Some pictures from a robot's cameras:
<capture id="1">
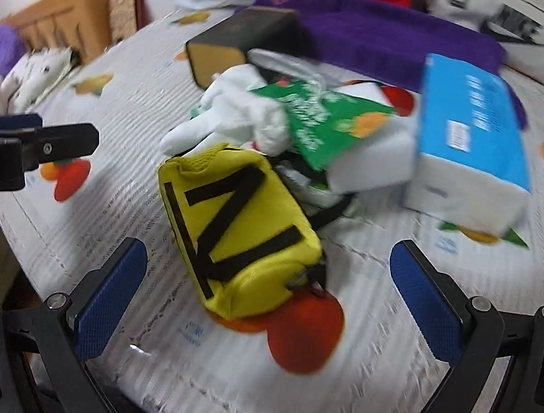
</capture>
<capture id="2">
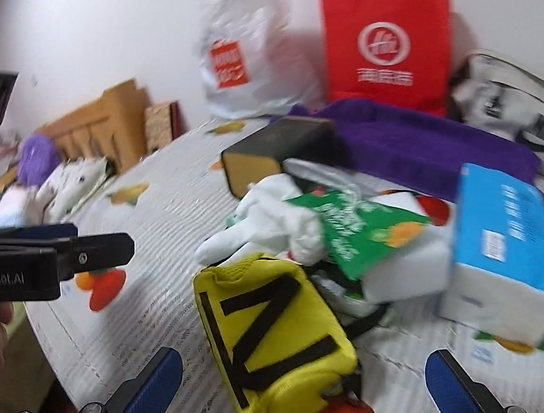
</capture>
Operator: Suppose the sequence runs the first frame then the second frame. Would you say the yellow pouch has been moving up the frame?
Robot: no
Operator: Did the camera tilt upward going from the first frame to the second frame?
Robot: yes
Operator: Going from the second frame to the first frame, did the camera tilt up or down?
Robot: down
